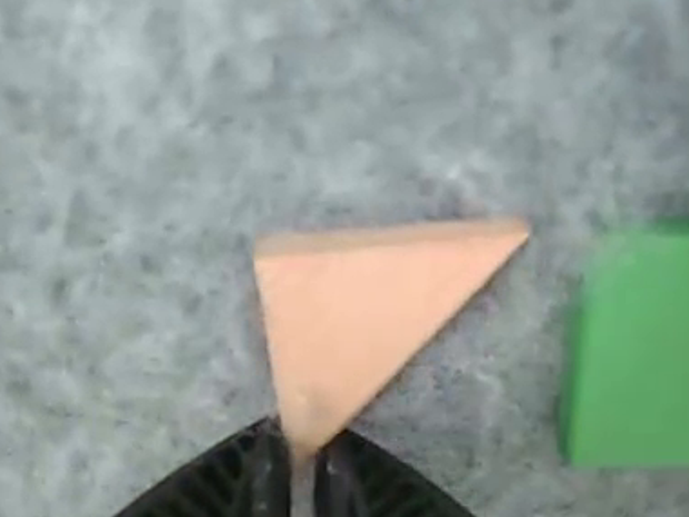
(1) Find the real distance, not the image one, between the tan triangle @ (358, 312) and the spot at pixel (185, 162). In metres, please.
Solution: Straight line: 0.029 metres.
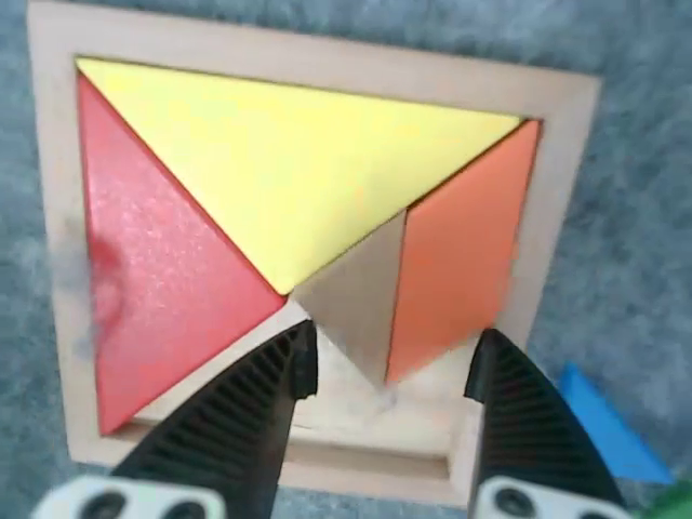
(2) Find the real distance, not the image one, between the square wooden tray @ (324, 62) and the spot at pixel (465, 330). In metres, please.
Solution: Straight line: 0.072 metres.
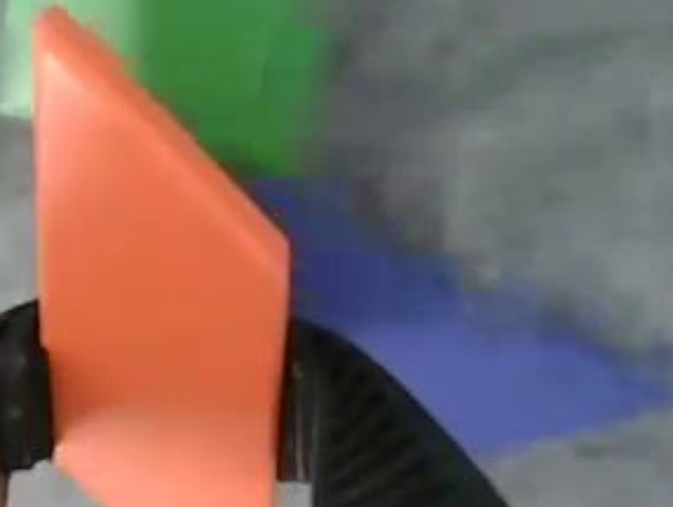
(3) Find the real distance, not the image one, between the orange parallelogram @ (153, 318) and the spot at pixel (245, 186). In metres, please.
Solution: Straight line: 0.027 metres.
